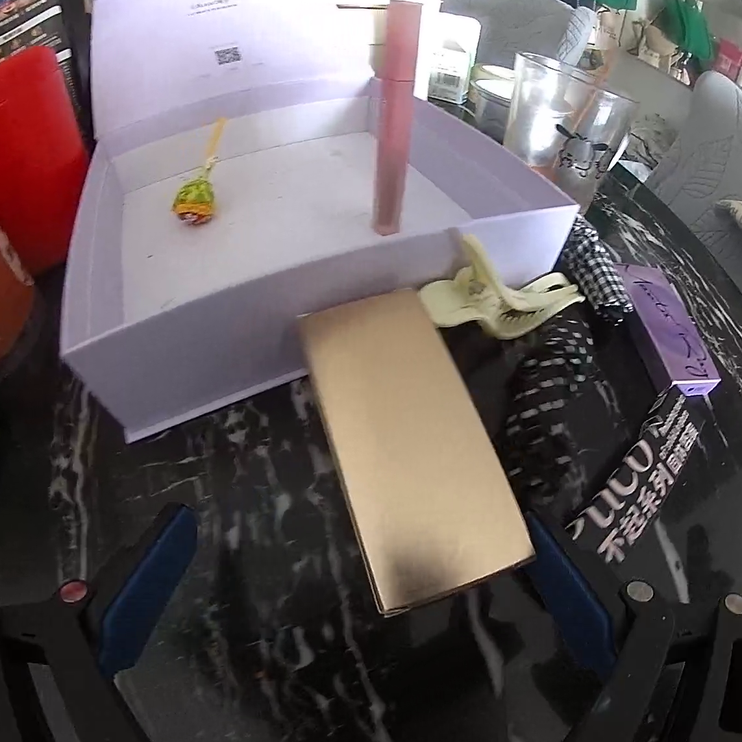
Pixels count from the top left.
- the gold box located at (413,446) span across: 44 mm
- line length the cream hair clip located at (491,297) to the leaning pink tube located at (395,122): 95 mm
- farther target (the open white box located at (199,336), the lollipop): the lollipop
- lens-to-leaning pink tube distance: 154 mm
